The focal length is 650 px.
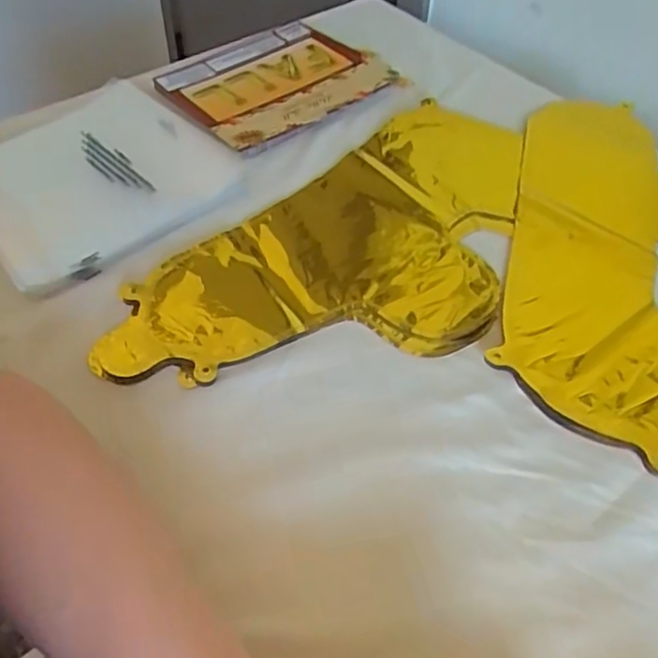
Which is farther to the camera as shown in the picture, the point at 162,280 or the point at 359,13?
the point at 359,13

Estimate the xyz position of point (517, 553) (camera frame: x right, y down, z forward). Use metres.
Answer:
(0.101, 0.121, 0.366)

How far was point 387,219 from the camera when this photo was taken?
53.6 cm

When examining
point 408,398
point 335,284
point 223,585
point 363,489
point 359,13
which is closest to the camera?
point 223,585

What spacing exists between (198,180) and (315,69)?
0.218 m

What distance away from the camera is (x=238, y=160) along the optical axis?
22.61 inches

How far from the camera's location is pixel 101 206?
0.523 metres

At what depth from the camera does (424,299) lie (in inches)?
18.92

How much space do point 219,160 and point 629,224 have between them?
0.348 metres

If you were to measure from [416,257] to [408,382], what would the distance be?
0.376 ft

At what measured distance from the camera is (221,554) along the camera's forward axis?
353mm

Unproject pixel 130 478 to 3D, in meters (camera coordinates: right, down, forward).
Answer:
(-0.114, 0.086, 0.368)

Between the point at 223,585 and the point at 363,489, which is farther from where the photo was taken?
the point at 363,489

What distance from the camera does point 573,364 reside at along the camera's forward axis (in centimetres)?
44.1

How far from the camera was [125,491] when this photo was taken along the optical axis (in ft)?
1.183

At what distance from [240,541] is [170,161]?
351mm

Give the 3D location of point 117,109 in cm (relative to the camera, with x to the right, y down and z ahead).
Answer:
(-20.7, -21.4, 61.0)

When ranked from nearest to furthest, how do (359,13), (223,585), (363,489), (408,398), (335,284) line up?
(223,585) < (363,489) < (408,398) < (335,284) < (359,13)

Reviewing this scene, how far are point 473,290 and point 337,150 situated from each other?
21.4 cm

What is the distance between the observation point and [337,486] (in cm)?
38.9

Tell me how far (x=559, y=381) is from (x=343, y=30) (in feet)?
1.926

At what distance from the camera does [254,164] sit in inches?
22.85

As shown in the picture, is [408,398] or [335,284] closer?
[408,398]
